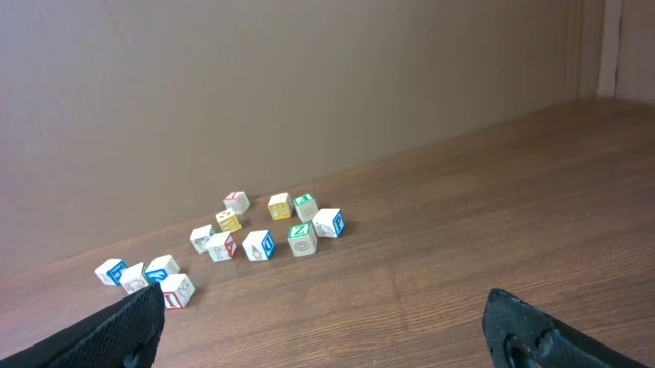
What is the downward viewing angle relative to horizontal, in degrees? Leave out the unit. 25
